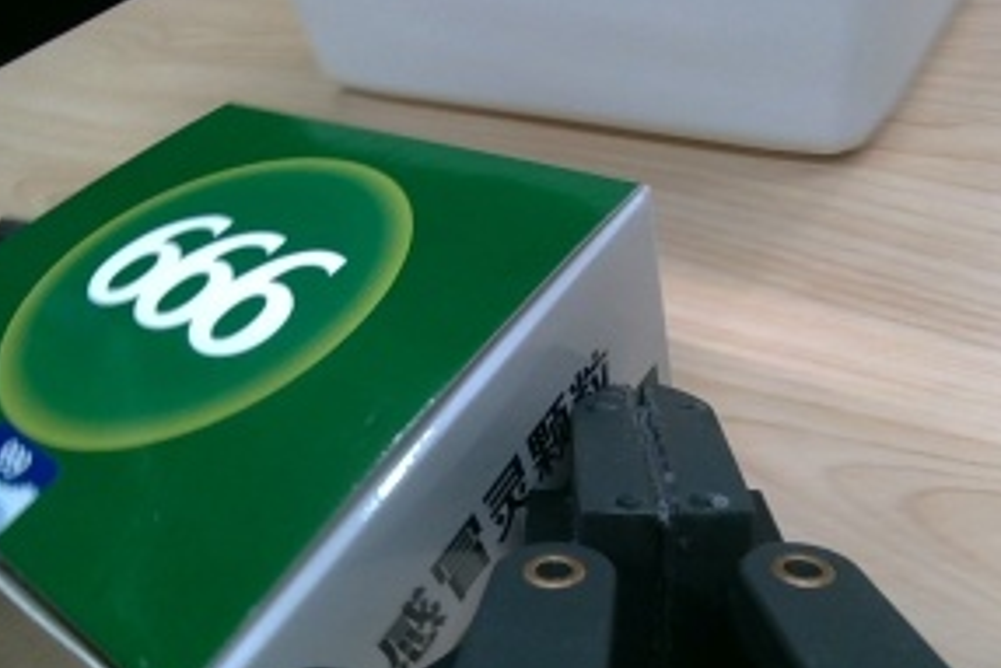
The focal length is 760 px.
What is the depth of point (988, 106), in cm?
21.9
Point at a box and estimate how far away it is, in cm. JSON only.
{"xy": [211, 410], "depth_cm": 10.1}
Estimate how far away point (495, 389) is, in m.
0.086
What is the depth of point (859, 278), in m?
0.183
